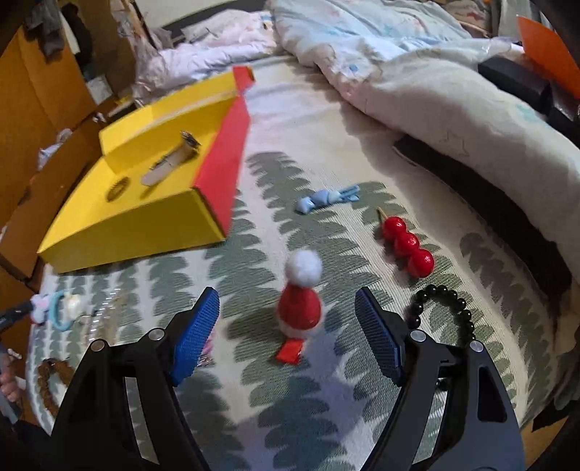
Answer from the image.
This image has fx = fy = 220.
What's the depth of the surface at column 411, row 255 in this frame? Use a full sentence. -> The surface at column 411, row 255 appears at a camera distance of 13.3cm.
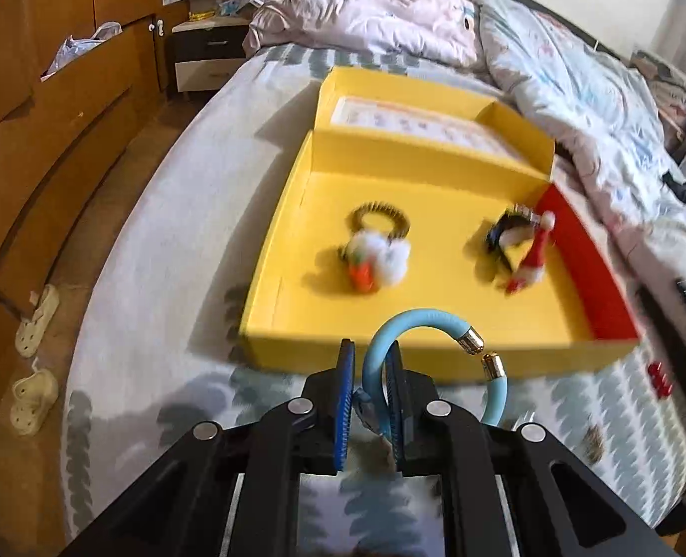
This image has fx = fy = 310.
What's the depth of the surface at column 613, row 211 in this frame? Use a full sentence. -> The surface at column 613, row 211 appears at a camera distance of 35.5cm.
